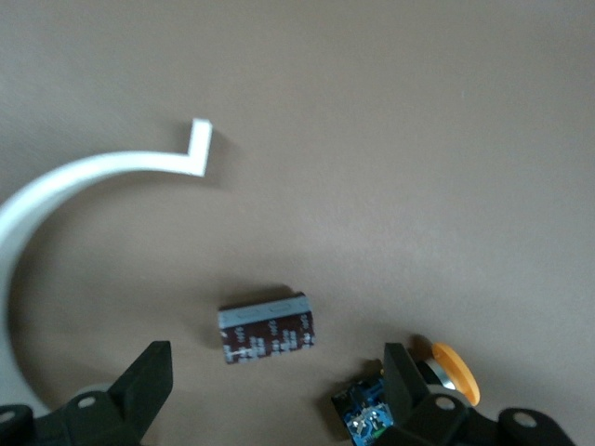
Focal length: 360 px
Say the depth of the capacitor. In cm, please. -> approx. 17.8 centimetres
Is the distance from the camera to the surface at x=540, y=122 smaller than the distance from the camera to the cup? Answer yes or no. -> I can't spot any cup.
